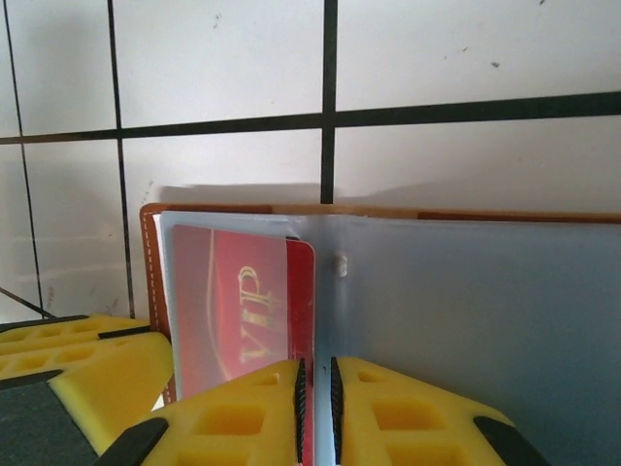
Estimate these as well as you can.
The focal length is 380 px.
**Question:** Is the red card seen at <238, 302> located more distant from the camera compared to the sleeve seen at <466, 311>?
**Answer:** Yes.

